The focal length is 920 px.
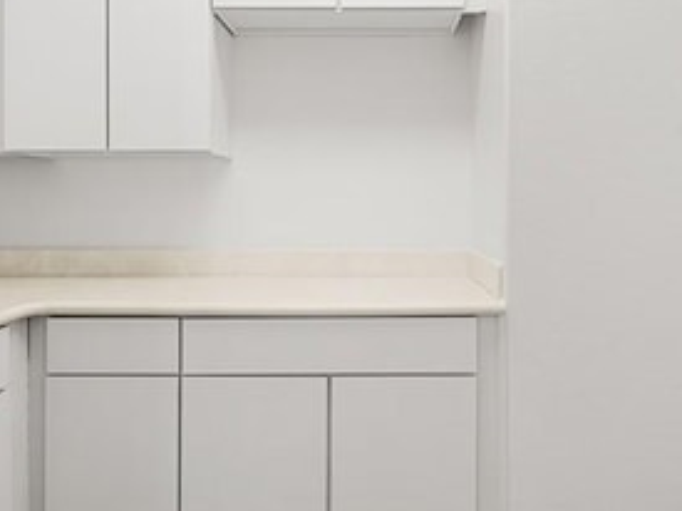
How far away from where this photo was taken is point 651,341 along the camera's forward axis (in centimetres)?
229

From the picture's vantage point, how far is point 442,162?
3.00 metres

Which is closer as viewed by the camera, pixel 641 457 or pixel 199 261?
pixel 641 457

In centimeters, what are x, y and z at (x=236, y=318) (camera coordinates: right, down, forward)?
(-27, 16, 240)

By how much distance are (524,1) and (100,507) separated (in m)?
1.69

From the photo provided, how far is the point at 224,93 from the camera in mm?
2877

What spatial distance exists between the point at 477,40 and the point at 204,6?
0.83m

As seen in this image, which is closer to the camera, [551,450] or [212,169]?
[551,450]

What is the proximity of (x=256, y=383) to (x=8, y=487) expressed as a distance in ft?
2.12

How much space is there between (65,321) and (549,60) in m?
1.41

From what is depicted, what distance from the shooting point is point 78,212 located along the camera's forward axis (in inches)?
121

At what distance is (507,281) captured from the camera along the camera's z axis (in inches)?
91.6

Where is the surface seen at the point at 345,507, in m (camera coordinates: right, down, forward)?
(0.02, 0.65, 2.40)

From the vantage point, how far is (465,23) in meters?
2.90

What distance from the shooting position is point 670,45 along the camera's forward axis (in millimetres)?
2250

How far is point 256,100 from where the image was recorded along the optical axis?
301 cm

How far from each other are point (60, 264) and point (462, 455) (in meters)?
1.48

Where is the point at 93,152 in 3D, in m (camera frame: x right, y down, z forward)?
(-0.73, -0.31, 2.76)

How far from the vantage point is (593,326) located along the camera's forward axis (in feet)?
7.55

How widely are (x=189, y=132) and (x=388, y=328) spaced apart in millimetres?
857

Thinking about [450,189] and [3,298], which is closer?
[3,298]
